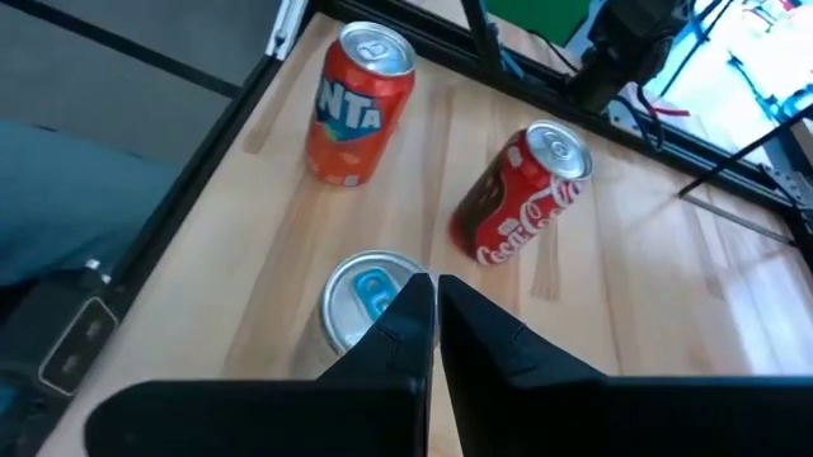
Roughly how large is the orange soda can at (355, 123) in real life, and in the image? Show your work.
Actual span ≈ 12.7 cm
Endpoints: (341, 185), (380, 24)
Apparent span = sqrt((380 - 341)^2 + (185 - 24)^2) = 166 px
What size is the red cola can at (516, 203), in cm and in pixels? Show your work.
Actual span ≈ 12.7 cm
Endpoints: (473, 259), (571, 132)
Apparent span = sqrt((571 - 473)^2 + (259 - 132)^2) = 160 px
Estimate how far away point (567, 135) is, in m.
0.30
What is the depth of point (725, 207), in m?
0.57
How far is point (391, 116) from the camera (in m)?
0.30
